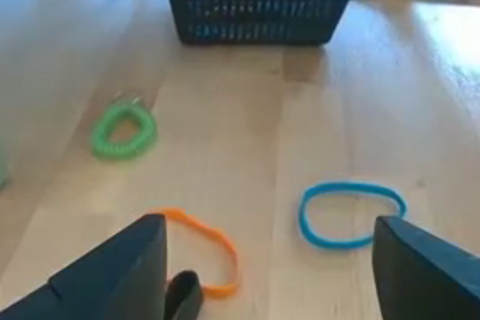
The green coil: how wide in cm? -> It's about 4.3 centimeters across.
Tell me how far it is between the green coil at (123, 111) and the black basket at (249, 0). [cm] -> Somewhere around 13.5 centimeters.
